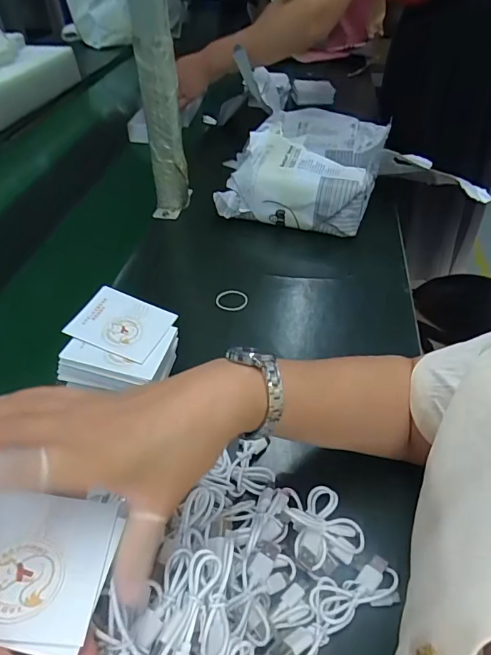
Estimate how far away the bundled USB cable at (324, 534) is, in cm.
33.9
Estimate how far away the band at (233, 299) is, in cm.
55.6
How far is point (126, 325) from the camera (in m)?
0.443
